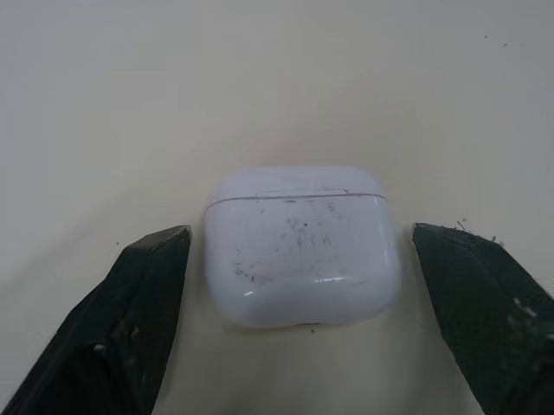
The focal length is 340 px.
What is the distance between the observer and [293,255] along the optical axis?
80 millimetres

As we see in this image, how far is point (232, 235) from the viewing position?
0.082m

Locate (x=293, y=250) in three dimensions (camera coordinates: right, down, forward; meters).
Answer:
(0.003, 0.010, 0.081)

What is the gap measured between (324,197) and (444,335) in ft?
0.146

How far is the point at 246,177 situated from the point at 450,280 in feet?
0.183

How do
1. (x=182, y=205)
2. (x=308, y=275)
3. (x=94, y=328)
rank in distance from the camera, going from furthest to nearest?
(x=182, y=205) > (x=308, y=275) > (x=94, y=328)

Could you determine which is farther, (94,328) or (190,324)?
(190,324)

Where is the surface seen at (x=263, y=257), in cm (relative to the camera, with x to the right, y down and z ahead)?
(-0.4, 1.2, 7.9)

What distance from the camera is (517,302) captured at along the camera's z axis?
61 millimetres

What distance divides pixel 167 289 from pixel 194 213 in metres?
0.032

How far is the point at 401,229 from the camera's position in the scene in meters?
0.106

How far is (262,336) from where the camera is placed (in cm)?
9.2

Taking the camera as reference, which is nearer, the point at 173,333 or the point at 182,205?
the point at 173,333

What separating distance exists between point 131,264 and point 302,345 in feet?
0.164

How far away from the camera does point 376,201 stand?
8.8cm

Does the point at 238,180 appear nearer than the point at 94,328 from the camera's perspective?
No

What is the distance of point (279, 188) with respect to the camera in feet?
0.286

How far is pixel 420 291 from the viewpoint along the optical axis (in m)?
0.098

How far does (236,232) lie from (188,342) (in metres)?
0.034

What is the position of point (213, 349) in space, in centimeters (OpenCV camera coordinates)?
(-1.8, 3.8, 9.0)

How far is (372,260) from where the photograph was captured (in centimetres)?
8.2

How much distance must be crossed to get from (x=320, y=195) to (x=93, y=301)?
0.181 feet

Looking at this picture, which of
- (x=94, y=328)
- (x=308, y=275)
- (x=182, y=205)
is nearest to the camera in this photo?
(x=94, y=328)
